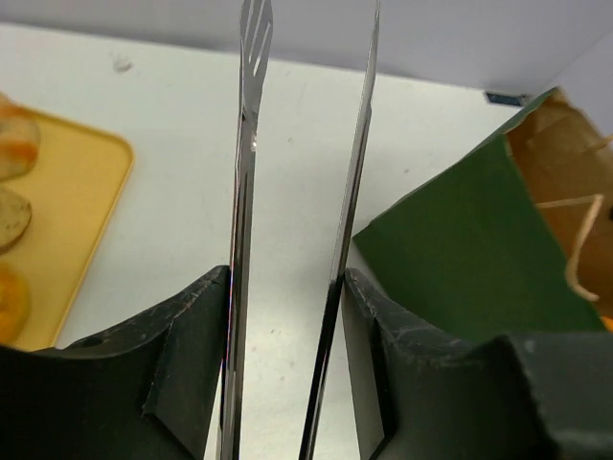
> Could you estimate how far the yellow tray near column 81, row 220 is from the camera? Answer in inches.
Approximately 17.2in
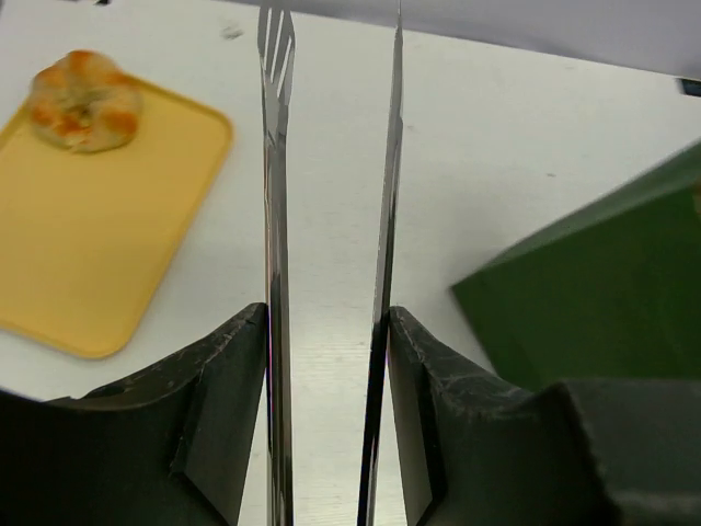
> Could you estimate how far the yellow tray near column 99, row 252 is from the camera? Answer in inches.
Approximately 17.5in
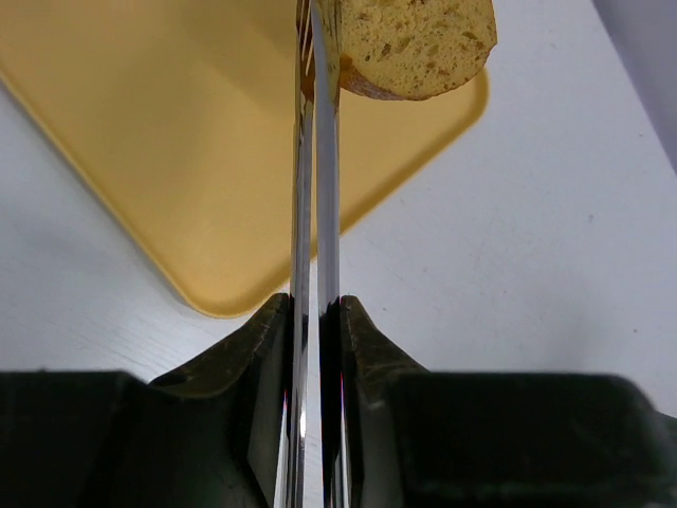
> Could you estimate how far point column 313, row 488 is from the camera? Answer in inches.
Approximately 12.2in
